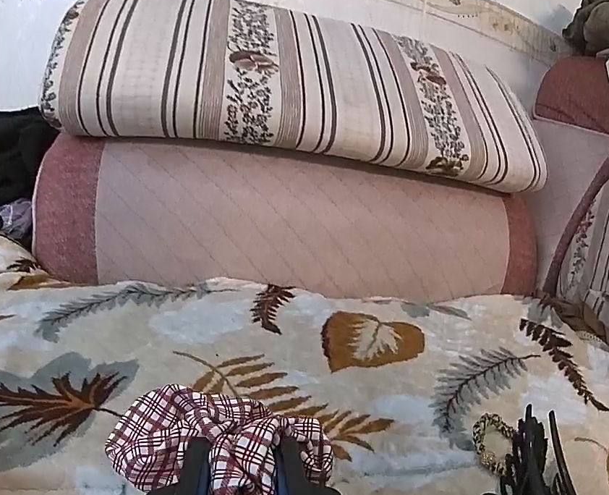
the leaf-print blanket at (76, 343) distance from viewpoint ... 35.6 centimeters.
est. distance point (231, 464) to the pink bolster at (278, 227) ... 48.9 centimeters.
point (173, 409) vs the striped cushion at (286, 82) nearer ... Point (173, 409).
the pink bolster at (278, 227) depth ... 58.0 centimeters.
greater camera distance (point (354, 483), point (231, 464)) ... Point (354, 483).
